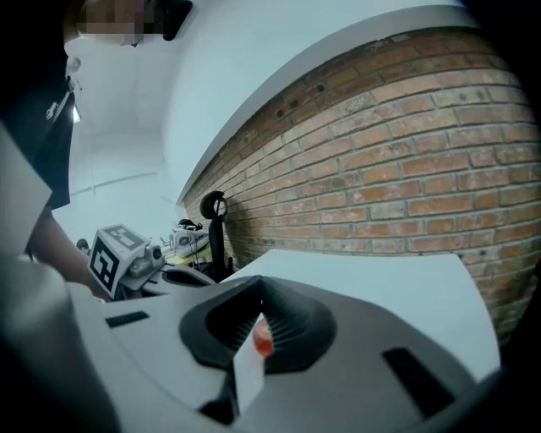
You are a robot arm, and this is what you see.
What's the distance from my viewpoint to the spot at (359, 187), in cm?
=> Depth: 35.4 centimeters.
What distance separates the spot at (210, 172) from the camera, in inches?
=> Depth: 38.4 inches.
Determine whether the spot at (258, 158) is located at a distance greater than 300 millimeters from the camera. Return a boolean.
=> true
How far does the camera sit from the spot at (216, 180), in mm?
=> 938 millimeters from the camera.
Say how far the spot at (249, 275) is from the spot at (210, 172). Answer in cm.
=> Straight line: 86.8 centimeters.
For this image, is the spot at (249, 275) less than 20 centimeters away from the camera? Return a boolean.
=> false
